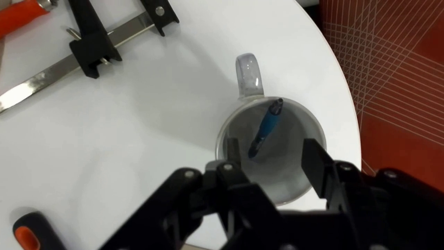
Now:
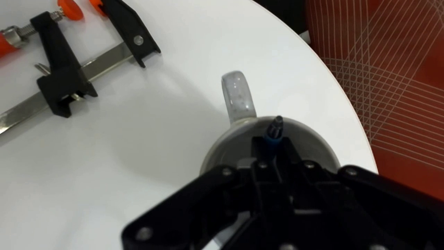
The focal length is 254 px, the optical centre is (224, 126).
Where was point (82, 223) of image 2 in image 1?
[111, 167]
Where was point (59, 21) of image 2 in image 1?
out of view
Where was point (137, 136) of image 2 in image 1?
[156, 98]
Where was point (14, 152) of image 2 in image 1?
[51, 106]
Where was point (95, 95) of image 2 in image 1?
[120, 59]
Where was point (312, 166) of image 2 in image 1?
on the gripper
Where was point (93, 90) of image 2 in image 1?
[118, 55]
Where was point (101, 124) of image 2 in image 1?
[125, 86]
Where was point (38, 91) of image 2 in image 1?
[70, 53]
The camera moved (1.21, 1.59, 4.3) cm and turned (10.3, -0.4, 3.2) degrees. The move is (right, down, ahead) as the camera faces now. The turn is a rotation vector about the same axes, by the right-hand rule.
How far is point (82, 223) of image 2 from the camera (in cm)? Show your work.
Same point in image 1: (111, 167)
Lens distortion: small
Without the rotation = (111, 167) rotated by (-10.3, 0.4, -3.2) degrees = (111, 222)
Disparity in x = 111 - 82 = 29 px
Pixels from centre = 111 - 224 = -113 px
Depth = (focal length * move right - pixels from centre * move ahead) / disparity = (254 * 1.21 - (-113) * 4.3) / 29 = (307.34 - (-485.9)) / 29 = 793.24 / 29 = 27.4 cm
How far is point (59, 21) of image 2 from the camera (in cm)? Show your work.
Same point in image 1: out of view, so can't triangulate
Depth by eye: about 27.3 cm
